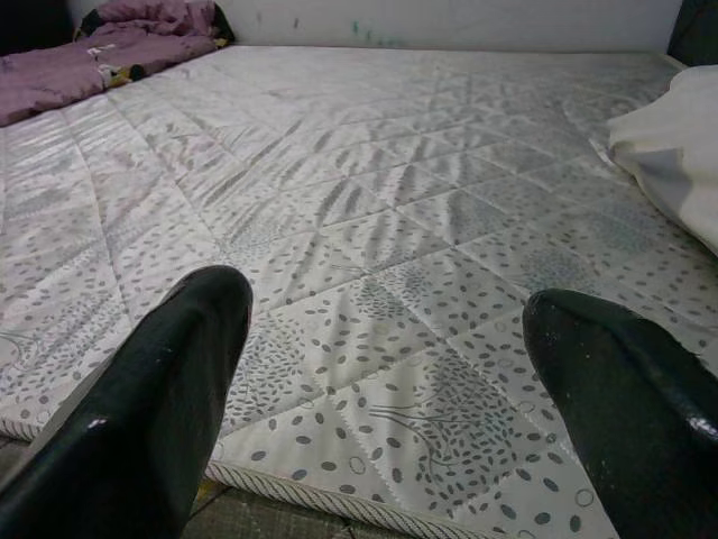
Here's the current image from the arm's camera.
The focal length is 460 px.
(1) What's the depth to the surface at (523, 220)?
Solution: 488 mm.
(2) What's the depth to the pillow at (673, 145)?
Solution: 460 mm.
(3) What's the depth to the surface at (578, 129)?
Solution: 731 mm.
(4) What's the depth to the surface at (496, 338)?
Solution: 341 mm.
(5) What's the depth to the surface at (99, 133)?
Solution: 760 mm.
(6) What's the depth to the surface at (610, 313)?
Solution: 79 mm.
